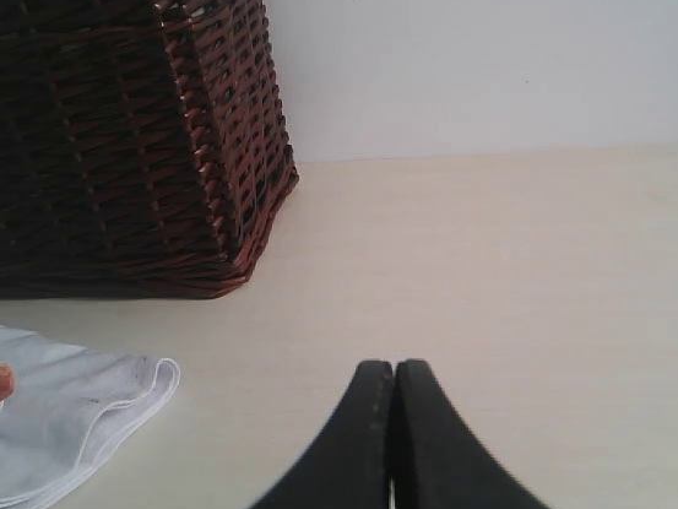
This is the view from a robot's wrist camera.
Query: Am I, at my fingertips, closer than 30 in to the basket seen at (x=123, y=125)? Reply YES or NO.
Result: YES
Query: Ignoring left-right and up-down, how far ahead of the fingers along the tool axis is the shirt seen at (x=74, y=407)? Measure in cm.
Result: 20.5 cm
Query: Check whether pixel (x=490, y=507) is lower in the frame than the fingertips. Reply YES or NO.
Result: YES
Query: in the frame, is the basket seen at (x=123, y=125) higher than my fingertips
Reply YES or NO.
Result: YES
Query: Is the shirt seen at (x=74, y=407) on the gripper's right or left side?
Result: Left
